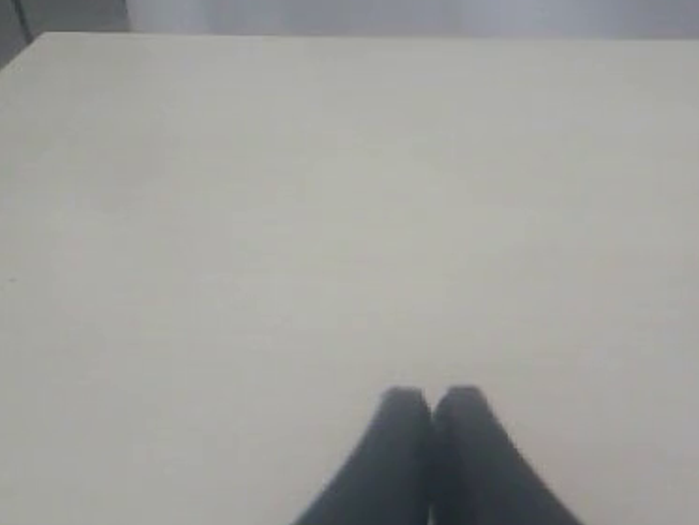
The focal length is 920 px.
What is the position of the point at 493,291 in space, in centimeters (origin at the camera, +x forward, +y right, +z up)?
(42.2, 6.7, -1.4)

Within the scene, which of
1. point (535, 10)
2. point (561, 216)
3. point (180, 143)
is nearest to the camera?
point (561, 216)

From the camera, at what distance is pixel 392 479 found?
9.5 cm

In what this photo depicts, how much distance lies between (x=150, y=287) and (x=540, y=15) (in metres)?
0.60

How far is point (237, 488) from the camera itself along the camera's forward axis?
13.59 inches

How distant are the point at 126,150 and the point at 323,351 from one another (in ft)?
0.75

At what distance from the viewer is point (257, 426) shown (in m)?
0.37

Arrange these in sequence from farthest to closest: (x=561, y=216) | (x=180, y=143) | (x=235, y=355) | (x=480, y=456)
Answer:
(x=180, y=143), (x=561, y=216), (x=235, y=355), (x=480, y=456)

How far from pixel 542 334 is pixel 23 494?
8.33 inches

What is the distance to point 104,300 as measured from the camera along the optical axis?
1.461 feet

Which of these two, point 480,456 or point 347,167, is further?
point 347,167

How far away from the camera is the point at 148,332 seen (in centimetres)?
42.3

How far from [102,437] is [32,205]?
191 millimetres

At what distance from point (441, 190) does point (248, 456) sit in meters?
0.20

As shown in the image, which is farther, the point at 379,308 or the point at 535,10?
the point at 535,10

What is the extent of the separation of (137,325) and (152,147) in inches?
6.72

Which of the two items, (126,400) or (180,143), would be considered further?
(180,143)

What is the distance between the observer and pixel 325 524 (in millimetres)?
84

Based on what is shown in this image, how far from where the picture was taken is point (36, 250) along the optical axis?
48.3cm

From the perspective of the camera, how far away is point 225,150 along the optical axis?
1.818 feet

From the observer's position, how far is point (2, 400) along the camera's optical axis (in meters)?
0.40

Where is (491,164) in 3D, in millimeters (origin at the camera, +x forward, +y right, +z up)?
(516, 81, 56)

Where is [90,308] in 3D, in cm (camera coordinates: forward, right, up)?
(44.1, -11.8, -2.1)
